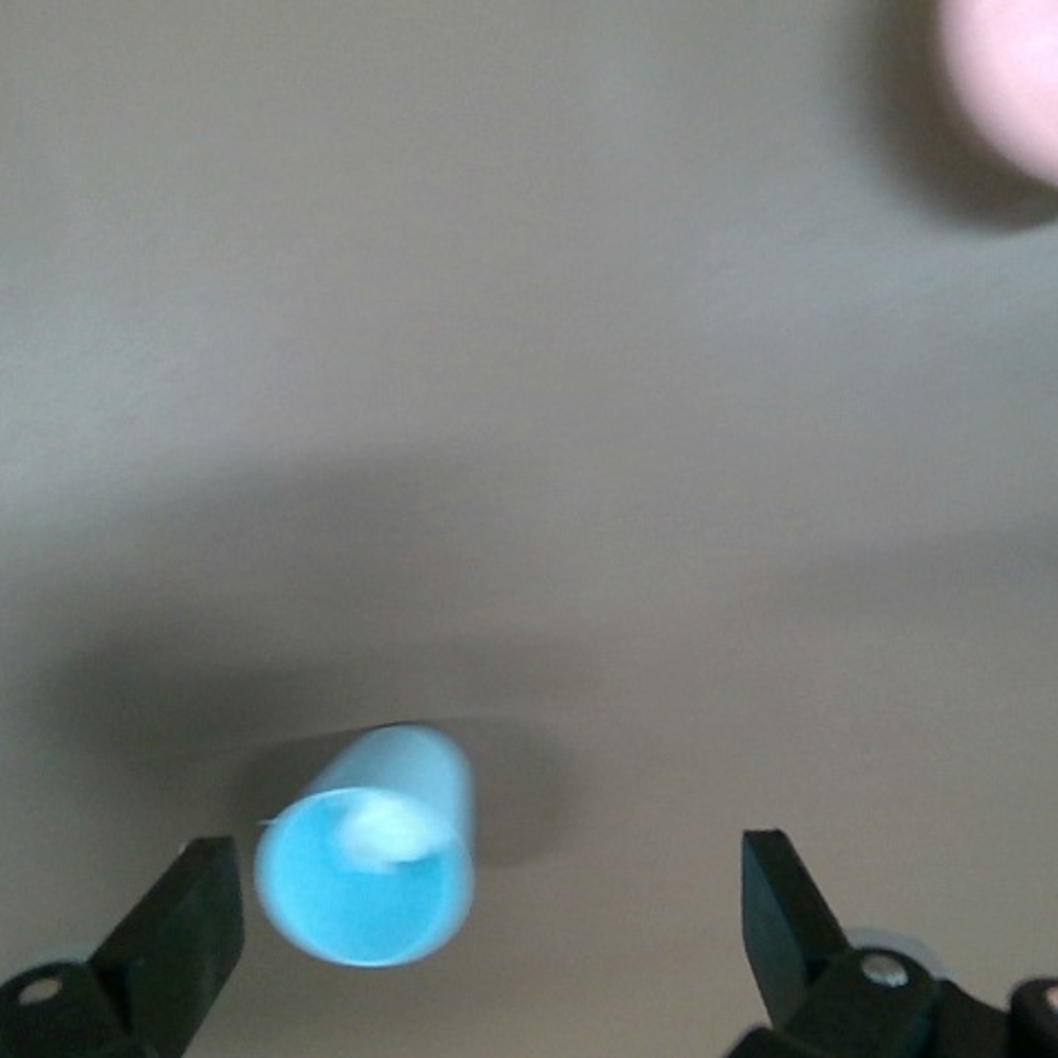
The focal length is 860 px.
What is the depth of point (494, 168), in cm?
35.6
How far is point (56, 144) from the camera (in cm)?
35.7
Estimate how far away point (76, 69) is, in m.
0.351
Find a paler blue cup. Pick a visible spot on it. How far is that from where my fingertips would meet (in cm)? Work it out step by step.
Where the fingertips would meet: pixel (496, 843), depth ~ 16.4 cm
Paler blue cup: pixel (362, 876), depth ~ 36.6 cm
Ahead = object depth - fingertip depth = 36.6 - 16.4 = 20.2 cm
Right of the fingertips ~ -7.1 cm
Down from the fingertips ~ 8.8 cm
Total distance = sqrt(ahead**2 + right**2 + down**2) = sqrt(20.2**2 + (-7.1)**2 + 8.8**2) = 23.1 cm
